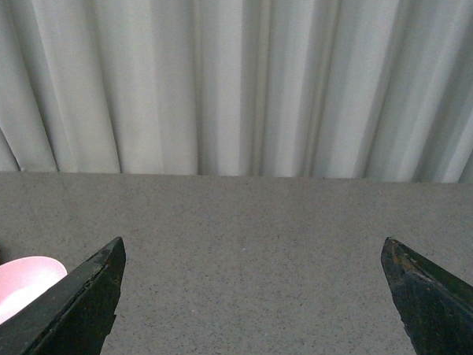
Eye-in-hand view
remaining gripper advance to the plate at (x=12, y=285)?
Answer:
20.9 centimeters.
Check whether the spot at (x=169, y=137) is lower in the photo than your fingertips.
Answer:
No.
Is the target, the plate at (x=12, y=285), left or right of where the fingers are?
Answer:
Left.
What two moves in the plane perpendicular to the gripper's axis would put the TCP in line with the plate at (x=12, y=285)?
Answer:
Left: 29.0 centimeters / down: 26.7 centimeters.
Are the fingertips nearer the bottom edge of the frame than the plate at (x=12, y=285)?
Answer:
No.
